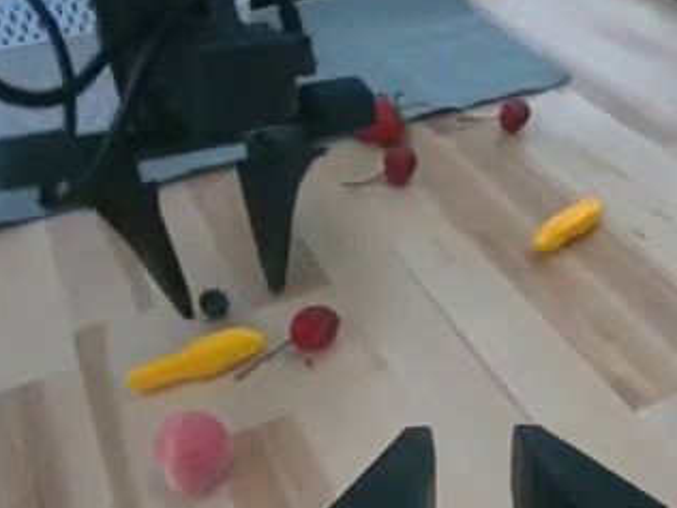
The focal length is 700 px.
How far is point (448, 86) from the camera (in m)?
0.547
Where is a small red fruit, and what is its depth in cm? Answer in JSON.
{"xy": [517, 112], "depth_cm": 49.2}
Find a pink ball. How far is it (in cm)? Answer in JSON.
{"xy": [193, 436], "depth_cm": 27.4}
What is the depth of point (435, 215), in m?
0.428
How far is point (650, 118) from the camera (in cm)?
51.8
